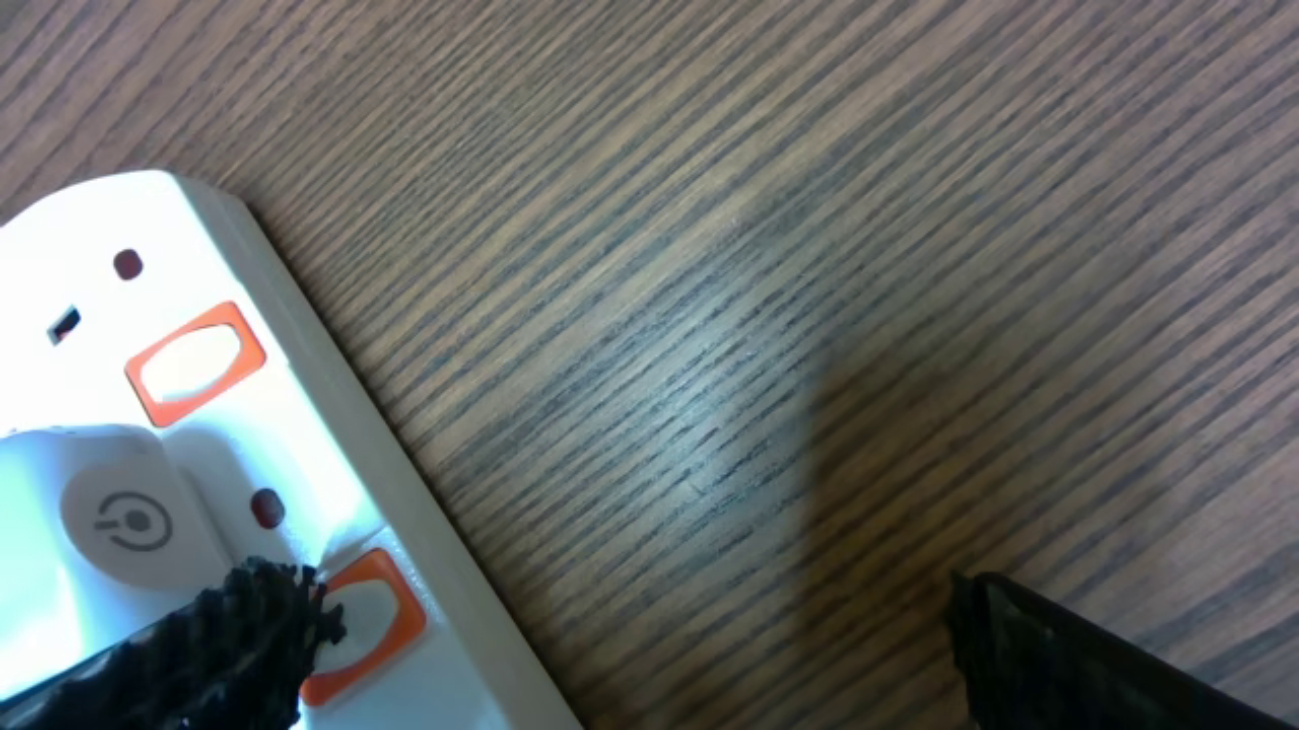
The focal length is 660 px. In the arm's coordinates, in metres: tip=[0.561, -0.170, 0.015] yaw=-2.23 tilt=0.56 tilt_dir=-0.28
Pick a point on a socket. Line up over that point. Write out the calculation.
Socket: pixel (143, 264)
Where the gripper would land: (670, 570)
Error right in the image ≈ -0.095 m
Error up in the image ≈ 0.054 m
Image right, in the arm's axes = (cos(yaw), sin(yaw)) = (cos(-2.23), sin(-2.23)) = (-0.612, -0.790)
Image up, in the arm's axes = (-sin(yaw), cos(yaw)) = (0.790, -0.612)
Move = error right × image right + error up × image up = -0.095 × (-0.612, -0.790) + 0.054 × (0.790, -0.612) = (0.101, 0.042) m
Target = tip + move = (0.561, -0.170) + (0.101, 0.042) = (0.662, -0.128) m
Distance to move = √(0.101² + 0.042²) = 0.109 m
Lined up to begin with (within 0.02 m)? 0.109 ≥ 0.02, so no
